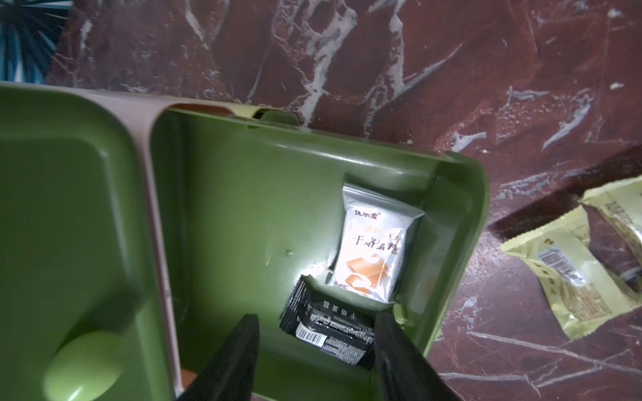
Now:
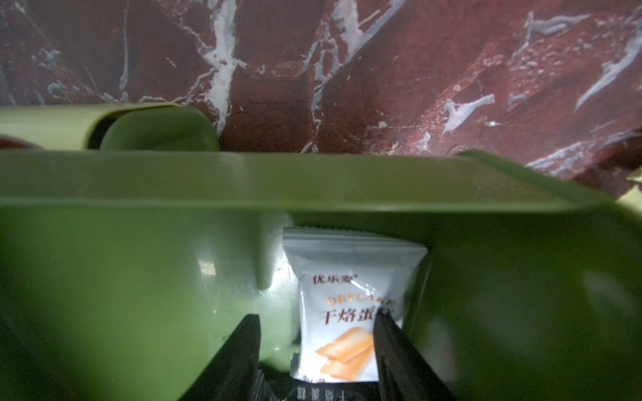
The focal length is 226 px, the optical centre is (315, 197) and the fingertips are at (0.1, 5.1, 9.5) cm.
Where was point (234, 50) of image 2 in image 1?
[323, 85]
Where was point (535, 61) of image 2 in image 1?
[514, 115]
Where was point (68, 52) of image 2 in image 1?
[223, 73]
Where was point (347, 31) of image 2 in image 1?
[394, 82]
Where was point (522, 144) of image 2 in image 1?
[505, 168]
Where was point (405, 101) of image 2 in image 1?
[427, 129]
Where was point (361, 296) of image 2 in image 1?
[380, 231]
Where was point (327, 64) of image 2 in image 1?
[379, 100]
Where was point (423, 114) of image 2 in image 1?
[438, 138]
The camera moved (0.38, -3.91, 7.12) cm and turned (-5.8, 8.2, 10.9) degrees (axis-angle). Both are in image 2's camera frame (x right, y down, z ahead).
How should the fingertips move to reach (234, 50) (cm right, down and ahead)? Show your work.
Match in image 1: (323, 85)
Lens distortion: small, but non-square pixels can throw off triangulation
Depth by eye ≈ 13.1 cm
Right of the camera ≈ -4.7 cm
Down from the camera ≈ -8.0 cm
From the fingertips = (right, down, depth) − fingertips = (-4.7, -8.0, 13.1) − (0.1, 5.1, 9.5) = (-4.8, -13.1, 3.6) cm
Is that point where the fingertips would close? no
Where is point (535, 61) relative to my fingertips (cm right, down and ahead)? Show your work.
Match in image 1: (514, 115)
Lens distortion: small
With the camera's turn undone = (514, 115) rotated by (5.8, -8.2, -10.9) degrees = (451, 66)
Disparity in x = 451 − 535 = -84 px
Pixels from centre = 451 − 315 = 136 px
Depth = (focal length × move right − pixels from centre × move ahead) / disparity = (226 × 0.38 − 136 × 7.12) / (-84) = (85.88 − 968.32) / (-84) = -882.44 / (-84) = 10.5 cm
Right of the camera ≈ 10.3 cm
Down from the camera ≈ -5.9 cm
From the fingertips = (right, down, depth) − fingertips = (10.3, -5.9, 10.5) − (0.1, 5.1, 9.5) = (10.2, -11.0, 1.0) cm
Is that point where the fingertips would close? no
